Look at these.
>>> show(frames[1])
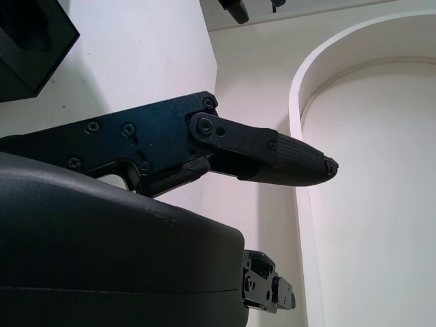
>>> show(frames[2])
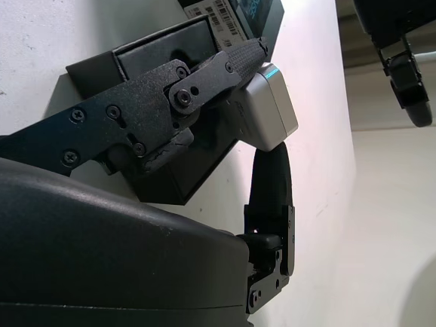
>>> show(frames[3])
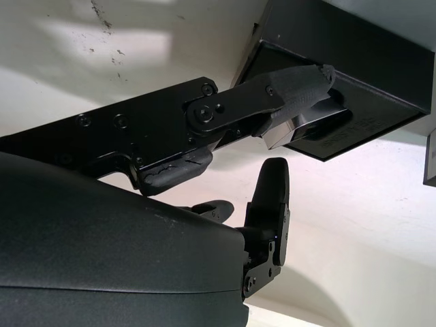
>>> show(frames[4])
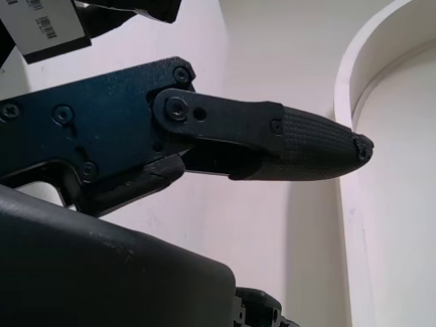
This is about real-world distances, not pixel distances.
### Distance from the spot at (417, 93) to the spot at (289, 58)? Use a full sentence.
The estimated distance from the spot at (417, 93) to the spot at (289, 58) is 415 mm.

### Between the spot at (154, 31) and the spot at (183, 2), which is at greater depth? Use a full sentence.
Out of the spot at (154, 31) and the spot at (183, 2), the one further from the camera is the spot at (183, 2).

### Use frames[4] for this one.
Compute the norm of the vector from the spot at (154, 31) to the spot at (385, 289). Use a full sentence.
The distance of the spot at (154, 31) from the spot at (385, 289) is about 662 mm.

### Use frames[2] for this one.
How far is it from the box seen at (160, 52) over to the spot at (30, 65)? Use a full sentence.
Measured in 3D, the distance from the box seen at (160, 52) to the spot at (30, 65) is 60 mm.

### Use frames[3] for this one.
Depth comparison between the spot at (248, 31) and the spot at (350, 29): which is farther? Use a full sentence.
Seen from the camera, of the spot at (248, 31) and the spot at (350, 29) the further one is the spot at (248, 31).

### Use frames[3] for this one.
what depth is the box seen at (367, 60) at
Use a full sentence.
From where the picture was taken, the box seen at (367, 60) is about 118 mm away.

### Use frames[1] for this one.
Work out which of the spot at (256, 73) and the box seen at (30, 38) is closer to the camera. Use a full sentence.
For the spot at (256, 73) versus the box seen at (30, 38), closer to the camera is the box seen at (30, 38).

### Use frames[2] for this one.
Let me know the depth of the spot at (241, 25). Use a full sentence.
The depth at the spot at (241, 25) is 224 mm.

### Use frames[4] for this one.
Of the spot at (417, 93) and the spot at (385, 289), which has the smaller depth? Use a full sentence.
Of the spot at (417, 93) and the spot at (385, 289), the shallower in depth is the spot at (385, 289).

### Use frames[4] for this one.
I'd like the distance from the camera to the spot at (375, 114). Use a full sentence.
The camera is separated from the spot at (375, 114) by 1052 mm.

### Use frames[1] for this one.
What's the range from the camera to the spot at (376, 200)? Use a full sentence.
Along the camera's viewing axis, the spot at (376, 200) is 839 mm out.

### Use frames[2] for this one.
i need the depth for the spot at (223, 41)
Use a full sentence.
The spot at (223, 41) lies at roughly 241 mm from the camera.

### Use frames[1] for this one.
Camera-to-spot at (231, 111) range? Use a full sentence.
Seen from the camera, the spot at (231, 111) lies at a depth of 1233 mm.

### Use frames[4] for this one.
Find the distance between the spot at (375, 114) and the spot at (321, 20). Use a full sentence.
The spot at (321, 20) lies at a distance from the spot at (375, 114) of about 487 mm.

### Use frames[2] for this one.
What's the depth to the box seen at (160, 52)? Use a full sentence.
The camera sees the box seen at (160, 52) at a depth of 153 mm.

